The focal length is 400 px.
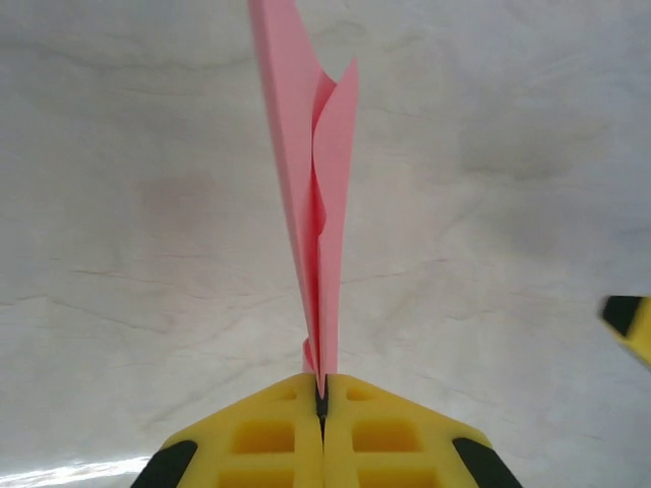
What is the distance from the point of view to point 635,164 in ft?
1.549

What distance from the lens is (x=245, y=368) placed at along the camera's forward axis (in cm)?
23.7

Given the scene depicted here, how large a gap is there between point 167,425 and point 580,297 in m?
0.408

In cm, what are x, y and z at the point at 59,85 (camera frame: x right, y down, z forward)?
(-12.8, -7.8, 19.4)

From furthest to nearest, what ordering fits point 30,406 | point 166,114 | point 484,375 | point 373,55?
point 484,375 > point 373,55 > point 166,114 > point 30,406

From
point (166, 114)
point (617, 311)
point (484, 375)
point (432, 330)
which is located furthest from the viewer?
point (484, 375)

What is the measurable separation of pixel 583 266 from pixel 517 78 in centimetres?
20.6

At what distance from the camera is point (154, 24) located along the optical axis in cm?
21.5

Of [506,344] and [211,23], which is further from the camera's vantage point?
[506,344]

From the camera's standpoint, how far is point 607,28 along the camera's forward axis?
0.444 metres

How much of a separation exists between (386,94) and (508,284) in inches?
7.85

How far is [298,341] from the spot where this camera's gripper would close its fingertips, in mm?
164

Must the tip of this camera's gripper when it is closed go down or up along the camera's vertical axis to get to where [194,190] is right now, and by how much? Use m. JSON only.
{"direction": "up", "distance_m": 0.066}

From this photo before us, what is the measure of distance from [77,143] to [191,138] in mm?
56

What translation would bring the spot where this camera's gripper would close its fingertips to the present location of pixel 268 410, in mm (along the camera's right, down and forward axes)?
(-10, -5, -21)

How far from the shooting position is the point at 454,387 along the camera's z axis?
0.322m

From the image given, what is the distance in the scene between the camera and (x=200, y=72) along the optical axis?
22.7 cm

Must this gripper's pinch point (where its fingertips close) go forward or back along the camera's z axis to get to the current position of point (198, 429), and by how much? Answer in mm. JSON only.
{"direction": "back", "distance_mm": 27}

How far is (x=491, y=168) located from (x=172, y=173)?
0.266 metres

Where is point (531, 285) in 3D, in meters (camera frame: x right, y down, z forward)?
(0.199, 0.037, 0.372)

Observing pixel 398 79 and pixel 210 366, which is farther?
pixel 398 79

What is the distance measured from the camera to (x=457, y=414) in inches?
12.69

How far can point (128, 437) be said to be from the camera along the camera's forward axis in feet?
0.676

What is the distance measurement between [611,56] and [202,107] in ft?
1.553

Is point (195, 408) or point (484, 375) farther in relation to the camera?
point (484, 375)

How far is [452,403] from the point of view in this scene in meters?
0.320

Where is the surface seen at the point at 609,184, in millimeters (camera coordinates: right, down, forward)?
(326, -68, 444)
